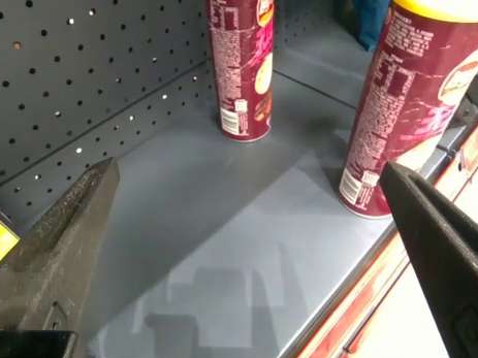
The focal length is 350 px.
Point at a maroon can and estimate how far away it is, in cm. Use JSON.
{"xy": [240, 19], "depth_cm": 29.9}
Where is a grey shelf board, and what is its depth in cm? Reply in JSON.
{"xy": [237, 243], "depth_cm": 33.4}
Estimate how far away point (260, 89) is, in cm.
36.2
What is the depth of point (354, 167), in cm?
30.3
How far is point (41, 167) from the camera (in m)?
0.350
